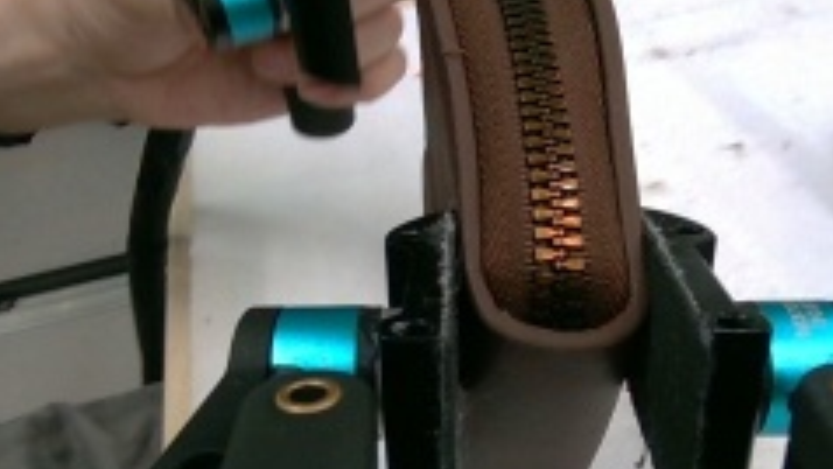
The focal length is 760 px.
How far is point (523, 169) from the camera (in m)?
0.105
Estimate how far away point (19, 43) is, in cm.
29.5
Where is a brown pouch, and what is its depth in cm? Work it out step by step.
Position in the image: (530, 176)
Edge pixels: (462, 269), (637, 257)
Apparent span = sqrt((637 - 462)**2 + (269 - 257)**2) = 175 px
Real span ~ 2.4 cm
Distance = focal length * real span / apparent span = 760 * 2.4 / 175 = 10.4 cm
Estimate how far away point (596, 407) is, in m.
0.108
